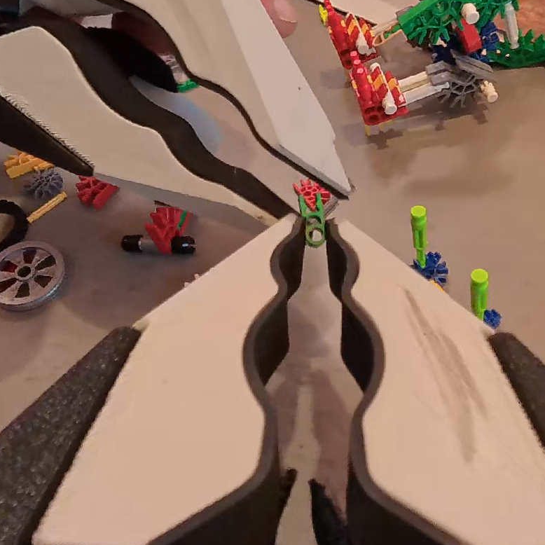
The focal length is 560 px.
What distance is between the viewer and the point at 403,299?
0.334 ft

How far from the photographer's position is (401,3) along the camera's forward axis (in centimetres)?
38.5

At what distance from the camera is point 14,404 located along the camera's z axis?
0.854 feet

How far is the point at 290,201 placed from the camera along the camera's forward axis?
301mm

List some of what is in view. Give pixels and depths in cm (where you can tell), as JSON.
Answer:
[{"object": "built model", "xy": [448, 19], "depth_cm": 25.7}, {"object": "red connector", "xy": [309, 192]}, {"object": "wheel hub", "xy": [25, 273], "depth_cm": 30.1}]

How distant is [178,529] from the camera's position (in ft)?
0.215

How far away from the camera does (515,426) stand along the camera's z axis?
7.5 cm

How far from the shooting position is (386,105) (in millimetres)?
285
